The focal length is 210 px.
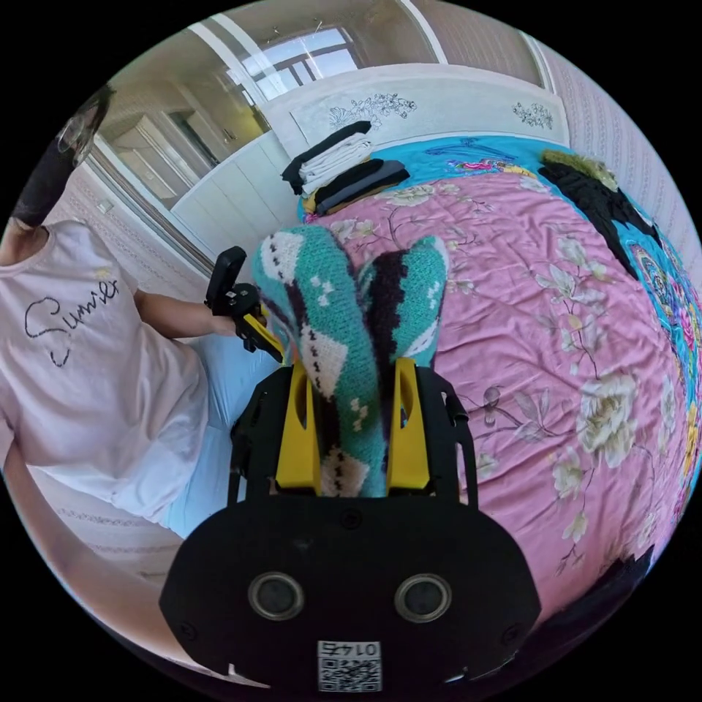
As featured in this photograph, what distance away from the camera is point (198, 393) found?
0.297 meters

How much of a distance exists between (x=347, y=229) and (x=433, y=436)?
542 millimetres

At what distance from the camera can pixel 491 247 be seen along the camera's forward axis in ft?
1.049

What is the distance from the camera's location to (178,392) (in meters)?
0.250

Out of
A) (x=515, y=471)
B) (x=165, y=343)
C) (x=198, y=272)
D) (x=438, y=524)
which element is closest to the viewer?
(x=438, y=524)

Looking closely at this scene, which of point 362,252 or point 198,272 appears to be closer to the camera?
point 362,252

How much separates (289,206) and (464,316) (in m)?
1.239

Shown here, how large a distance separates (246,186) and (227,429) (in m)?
1.278

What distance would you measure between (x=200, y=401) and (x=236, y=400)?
0.107 meters

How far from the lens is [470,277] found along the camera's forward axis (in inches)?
12.32

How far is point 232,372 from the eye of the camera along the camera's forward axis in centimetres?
40.1

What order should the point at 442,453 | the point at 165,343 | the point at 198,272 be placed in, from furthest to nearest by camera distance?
the point at 198,272 > the point at 165,343 > the point at 442,453

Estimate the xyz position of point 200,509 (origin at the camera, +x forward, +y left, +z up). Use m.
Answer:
(0.239, 0.255, -0.260)

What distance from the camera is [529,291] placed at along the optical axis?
0.267 metres

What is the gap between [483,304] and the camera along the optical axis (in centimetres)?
29.0

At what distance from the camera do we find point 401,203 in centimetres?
46.2

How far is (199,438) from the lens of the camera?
273 mm

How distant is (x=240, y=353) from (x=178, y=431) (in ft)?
0.727

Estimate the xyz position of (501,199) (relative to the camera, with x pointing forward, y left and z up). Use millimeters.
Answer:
(352, -401, 417)

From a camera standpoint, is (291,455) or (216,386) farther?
(216,386)

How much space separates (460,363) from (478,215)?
1.261ft

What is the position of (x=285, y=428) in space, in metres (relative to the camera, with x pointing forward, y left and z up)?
(0.075, 0.025, -0.027)
